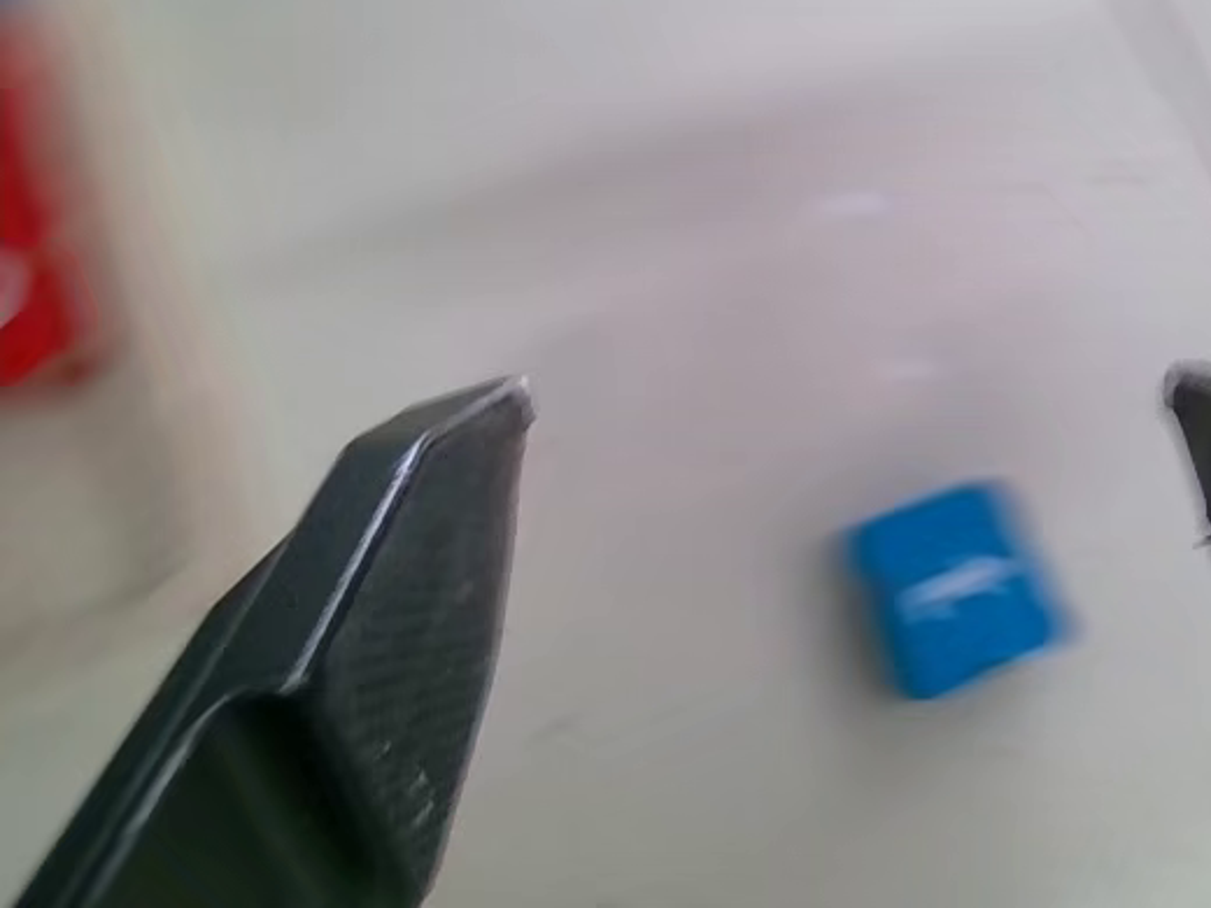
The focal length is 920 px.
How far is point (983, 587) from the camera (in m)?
0.140
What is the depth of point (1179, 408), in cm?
9.6
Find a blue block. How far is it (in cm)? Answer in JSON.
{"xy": [965, 606], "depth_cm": 13.9}
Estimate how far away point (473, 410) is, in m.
0.085
